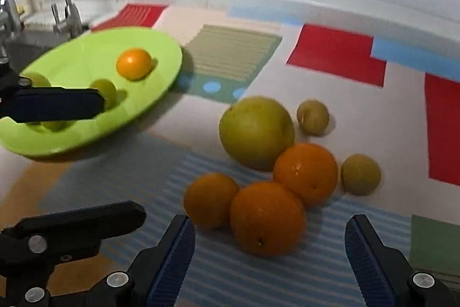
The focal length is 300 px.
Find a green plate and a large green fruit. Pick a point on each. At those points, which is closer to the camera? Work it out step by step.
Green plate: at (86, 59), depth ~ 31.5 cm
Large green fruit: at (255, 129), depth ~ 18.8 cm
Compare the depths: 18.8 < 31.5
Answer: large green fruit
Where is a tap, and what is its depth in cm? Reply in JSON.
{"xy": [69, 24], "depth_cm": 38.9}
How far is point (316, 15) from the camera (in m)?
0.36
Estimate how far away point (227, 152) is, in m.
0.20
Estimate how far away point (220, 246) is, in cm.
17.2
